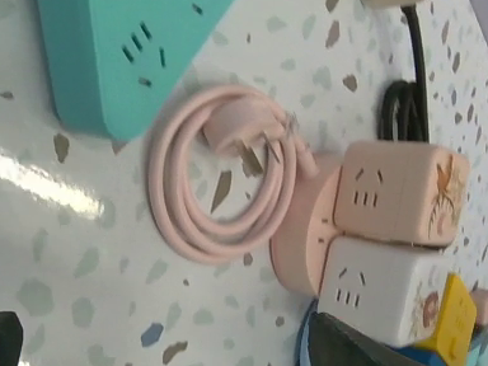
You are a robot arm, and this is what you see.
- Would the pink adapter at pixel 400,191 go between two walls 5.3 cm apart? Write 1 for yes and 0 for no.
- 0
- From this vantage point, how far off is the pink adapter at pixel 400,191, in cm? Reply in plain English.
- Along the camera's viewing axis, the pink adapter at pixel 400,191 is 28.2 cm out.
